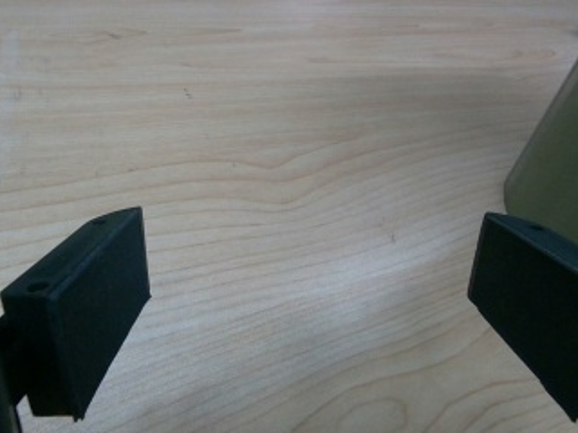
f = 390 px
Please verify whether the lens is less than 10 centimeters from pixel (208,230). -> No.
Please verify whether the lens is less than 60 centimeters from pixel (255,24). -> Yes.
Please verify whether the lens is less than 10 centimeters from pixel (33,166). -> No.
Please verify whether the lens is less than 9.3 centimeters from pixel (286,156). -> No.
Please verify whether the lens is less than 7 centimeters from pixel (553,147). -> No.
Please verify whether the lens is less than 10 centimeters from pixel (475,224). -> No.
